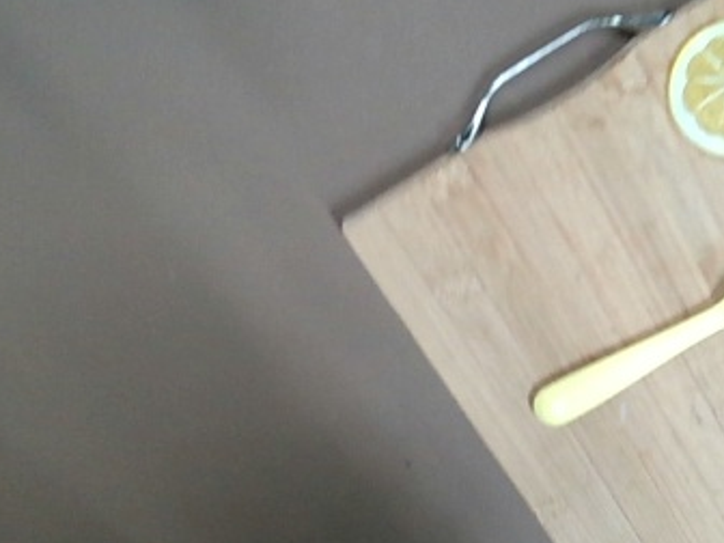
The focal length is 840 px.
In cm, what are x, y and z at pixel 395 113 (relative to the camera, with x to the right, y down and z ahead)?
(1.6, -7.2, 38.8)

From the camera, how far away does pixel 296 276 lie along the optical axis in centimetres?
40.8

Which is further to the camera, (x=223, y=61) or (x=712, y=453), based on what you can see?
(x=712, y=453)

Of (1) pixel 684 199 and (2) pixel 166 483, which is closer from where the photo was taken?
(1) pixel 684 199

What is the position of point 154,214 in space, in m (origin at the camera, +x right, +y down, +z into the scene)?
(-0.095, -0.026, 0.400)

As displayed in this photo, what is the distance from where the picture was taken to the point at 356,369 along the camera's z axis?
421mm

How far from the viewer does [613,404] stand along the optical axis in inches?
16.14

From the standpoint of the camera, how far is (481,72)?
382 mm

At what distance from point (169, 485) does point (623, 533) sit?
0.795ft

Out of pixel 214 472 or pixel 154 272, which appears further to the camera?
pixel 214 472

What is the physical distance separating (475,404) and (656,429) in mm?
97

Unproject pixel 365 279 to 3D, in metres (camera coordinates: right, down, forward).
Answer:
(0.002, 0.004, 0.409)

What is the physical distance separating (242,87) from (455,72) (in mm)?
95

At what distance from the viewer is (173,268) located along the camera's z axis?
1.335 feet

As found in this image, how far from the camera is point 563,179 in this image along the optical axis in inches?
14.93

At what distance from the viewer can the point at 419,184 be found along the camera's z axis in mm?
380

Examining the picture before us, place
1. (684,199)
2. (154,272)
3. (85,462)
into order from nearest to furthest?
(684,199) → (154,272) → (85,462)

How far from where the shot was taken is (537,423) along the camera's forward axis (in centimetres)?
41.3

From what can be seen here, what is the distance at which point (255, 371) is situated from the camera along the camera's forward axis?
421mm

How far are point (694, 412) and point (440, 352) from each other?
5.42 inches

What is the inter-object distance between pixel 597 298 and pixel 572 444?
7.9 cm

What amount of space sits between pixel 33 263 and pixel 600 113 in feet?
0.883

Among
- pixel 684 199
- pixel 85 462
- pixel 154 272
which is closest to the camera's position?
pixel 684 199
